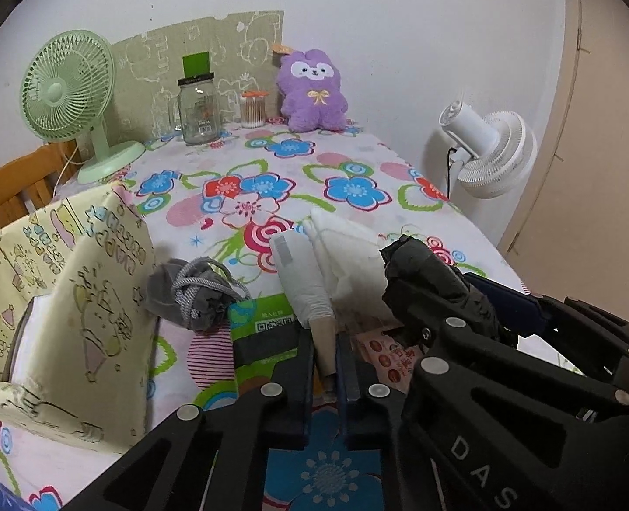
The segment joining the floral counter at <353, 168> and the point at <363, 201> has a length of 9.1 centimetres.
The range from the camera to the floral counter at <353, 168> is 37.1 centimetres.
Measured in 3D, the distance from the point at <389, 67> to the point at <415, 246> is 67.6 centimetres.
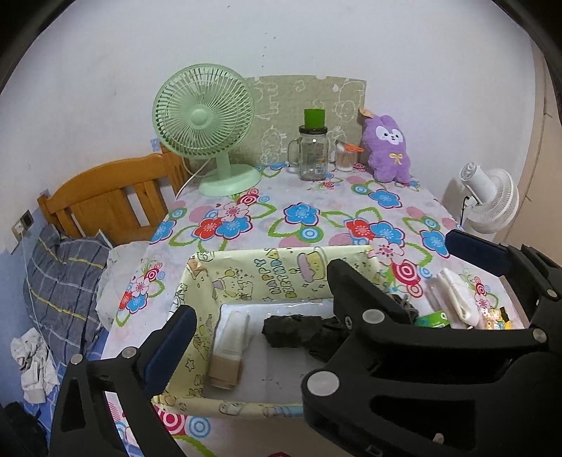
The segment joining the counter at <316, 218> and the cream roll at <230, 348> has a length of 29.6 centimetres.
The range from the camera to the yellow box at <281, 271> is 23.2 centimetres.
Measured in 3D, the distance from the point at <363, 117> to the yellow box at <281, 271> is 57.9 centimetres.
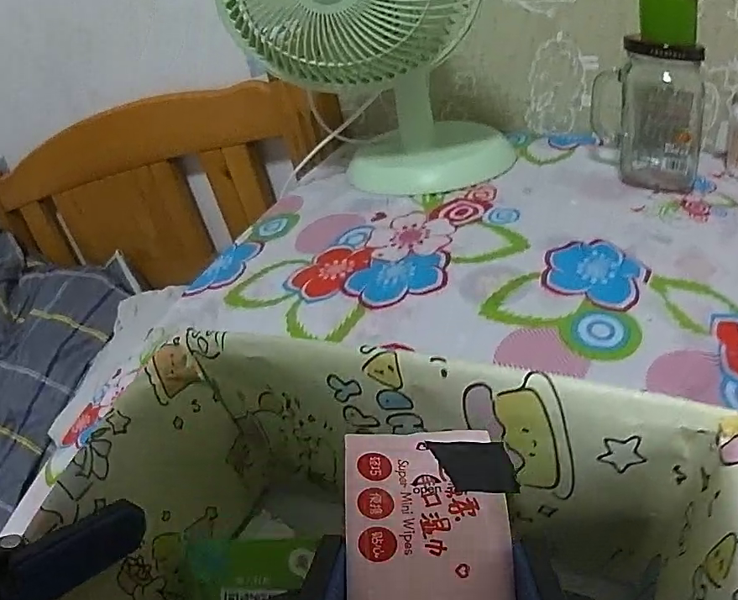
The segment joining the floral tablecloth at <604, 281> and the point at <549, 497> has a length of 21.4 centimetres.
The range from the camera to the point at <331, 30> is 36.5 centimetres.
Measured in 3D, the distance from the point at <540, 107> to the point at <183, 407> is 52.9 centimetres.
